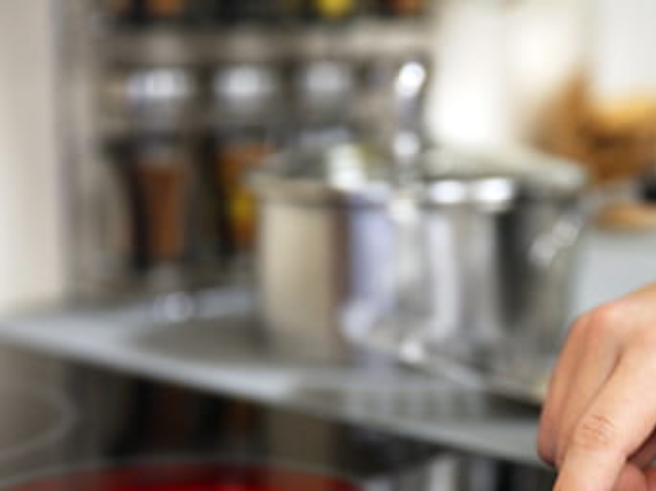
Operator: distance from camera to the saucepan in centimeters? Use a full sentence.
Robot: From the viewpoint of this photo, the saucepan is 101.4 centimeters away.
Operator: the depth at the pot lid in centimeters? Use a full sentence.
Robot: The range from the camera to the pot lid is 102.5 centimeters.
Operator: Which has the larger depth value, the spot at pixel x=127, y=280 or the spot at pixel x=440, y=231? Use a full sentence.
Robot: Looking at the spot at pixel x=127, y=280 and the spot at pixel x=440, y=231, the one further back is the spot at pixel x=127, y=280.
Operator: Measure the straight-line distance from the saucepan seen at x=415, y=252 to the spot at pixel x=29, y=252. I need it in centimeters. Use a full sentence.
Robot: From the saucepan seen at x=415, y=252 to the spot at pixel x=29, y=252 it is 45.8 centimeters.
Operator: Along the viewing direction, how far away is the spot at pixel x=292, y=43 in centimeters? Use a full sentence.
Robot: From the lens, the spot at pixel x=292, y=43 is about 130.2 centimeters away.
Operator: What's the camera depth reading for the spot at pixel x=29, y=252 in centimeters? Use a full sentence.
Robot: The spot at pixel x=29, y=252 has a depth from the camera of 138.2 centimeters.
Operator: Let me check the distance from the spot at pixel x=127, y=280 to the pot lid seen at x=415, y=175. I need it in centimeters. Use a full sentence.
Robot: As the crow flies, the spot at pixel x=127, y=280 to the pot lid seen at x=415, y=175 is 26.5 centimeters.
